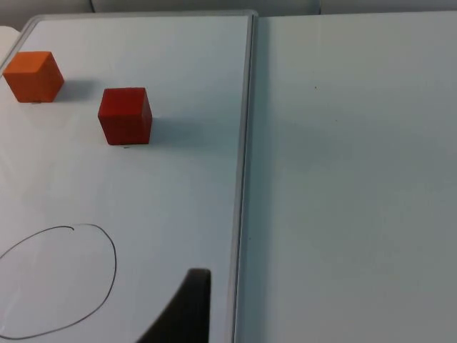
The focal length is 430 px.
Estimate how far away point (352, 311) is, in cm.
39.0
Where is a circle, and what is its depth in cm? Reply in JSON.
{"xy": [53, 279], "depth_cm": 42.9}
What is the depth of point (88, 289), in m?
0.42
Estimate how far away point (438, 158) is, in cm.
50.0
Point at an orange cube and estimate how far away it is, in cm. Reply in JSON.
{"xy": [32, 75], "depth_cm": 57.6}
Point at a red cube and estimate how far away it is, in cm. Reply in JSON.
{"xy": [125, 115], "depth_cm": 50.3}
